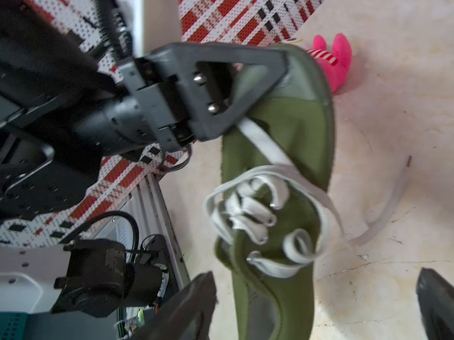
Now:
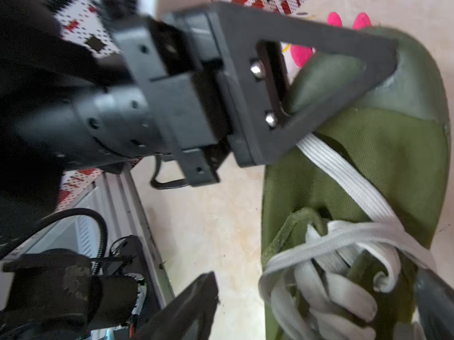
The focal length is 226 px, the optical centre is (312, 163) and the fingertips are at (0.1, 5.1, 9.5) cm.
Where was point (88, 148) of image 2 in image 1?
[113, 137]
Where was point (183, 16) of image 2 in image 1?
[154, 52]
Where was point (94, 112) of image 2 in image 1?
[115, 113]
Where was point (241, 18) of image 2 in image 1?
[186, 49]
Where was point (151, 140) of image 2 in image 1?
[147, 129]
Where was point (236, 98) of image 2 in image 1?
[188, 96]
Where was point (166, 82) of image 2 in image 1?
[144, 89]
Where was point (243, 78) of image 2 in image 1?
[190, 84]
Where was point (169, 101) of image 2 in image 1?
[148, 100]
